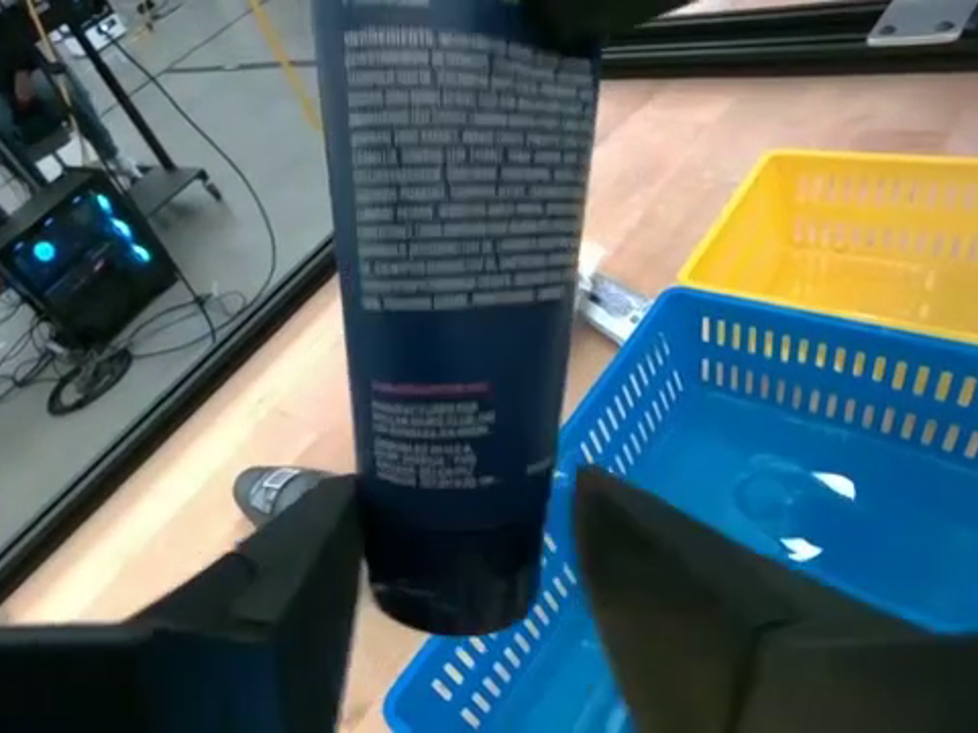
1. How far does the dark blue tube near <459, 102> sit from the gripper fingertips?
Around 6.1cm.
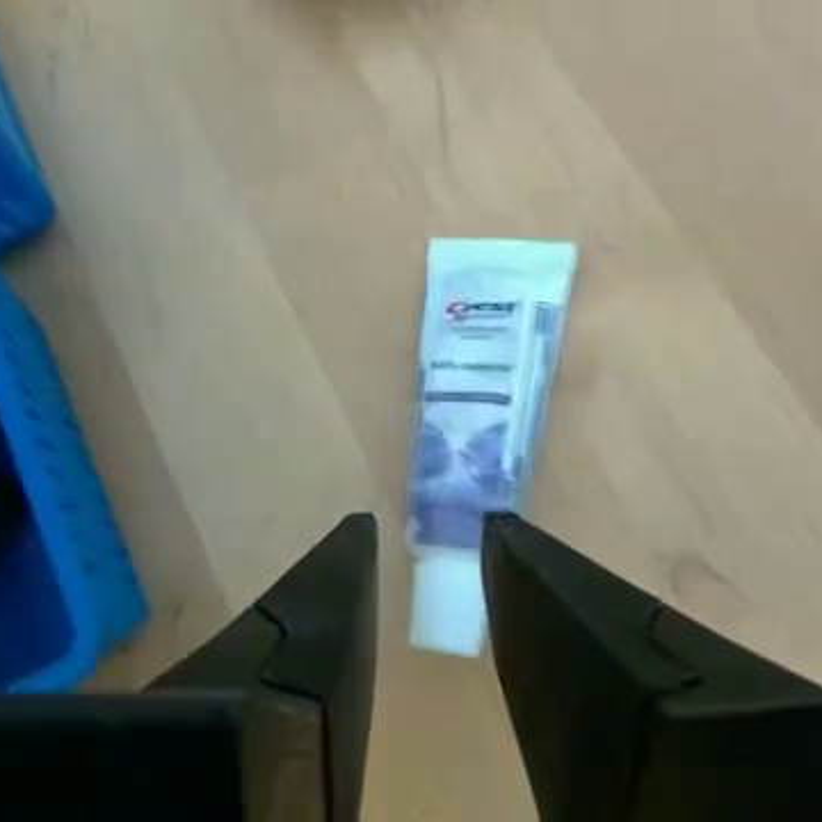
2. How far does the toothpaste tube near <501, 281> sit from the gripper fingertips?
Around 9.0cm.
